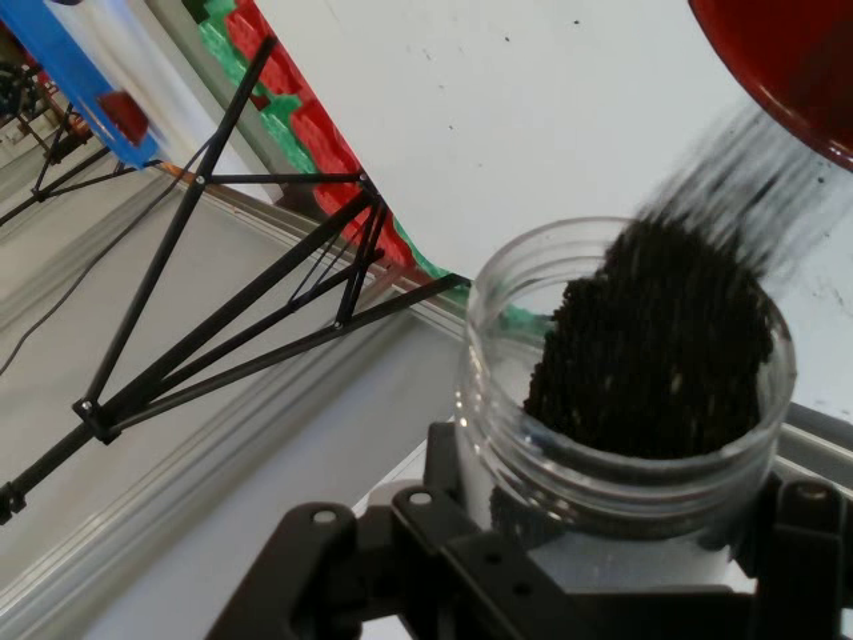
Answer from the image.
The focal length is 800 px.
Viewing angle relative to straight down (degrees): 78
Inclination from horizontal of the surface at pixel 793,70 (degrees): 68
